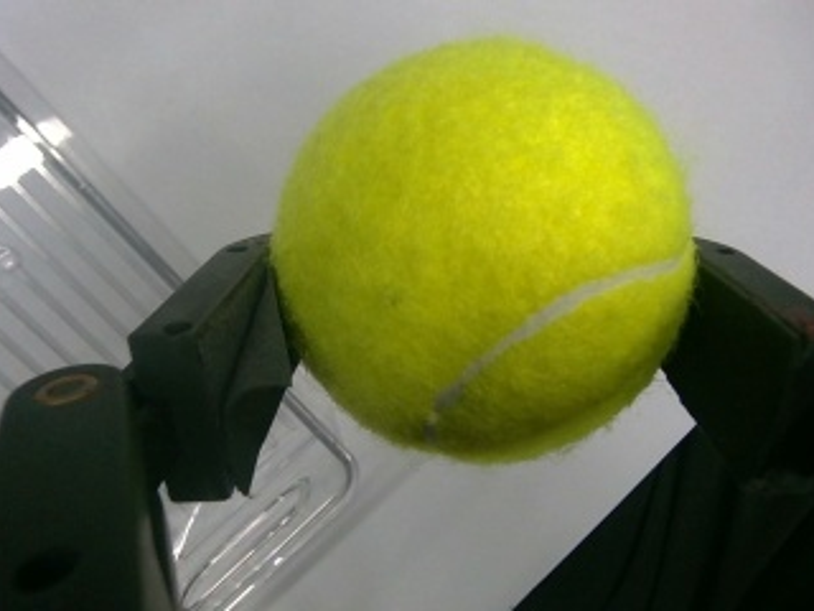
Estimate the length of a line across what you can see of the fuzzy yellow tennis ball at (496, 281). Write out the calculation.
True span ≈ 5.3 cm
Edges: (421, 55), (551, 446)
Span in pixels = sqrt((551 - 421)^2 + (446 - 55)^2) = 412 px
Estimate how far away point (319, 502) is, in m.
0.23
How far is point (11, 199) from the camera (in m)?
0.20
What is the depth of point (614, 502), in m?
0.27
